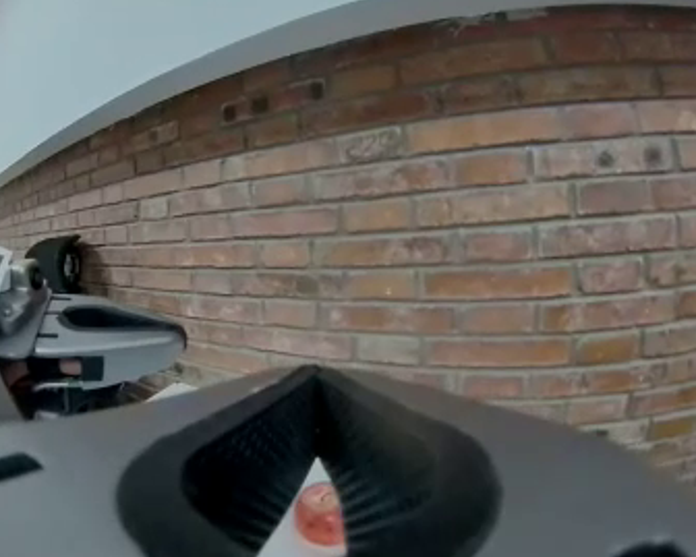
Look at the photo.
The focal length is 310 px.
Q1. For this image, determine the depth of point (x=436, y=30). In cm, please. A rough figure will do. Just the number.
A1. 39

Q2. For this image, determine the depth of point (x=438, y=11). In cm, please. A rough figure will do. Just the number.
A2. 32

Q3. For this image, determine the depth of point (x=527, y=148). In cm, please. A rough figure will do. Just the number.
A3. 40

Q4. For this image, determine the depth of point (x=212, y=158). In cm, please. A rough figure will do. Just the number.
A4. 57

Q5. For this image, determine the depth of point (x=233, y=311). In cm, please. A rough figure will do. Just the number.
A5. 64

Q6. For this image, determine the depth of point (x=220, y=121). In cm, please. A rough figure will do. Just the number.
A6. 54

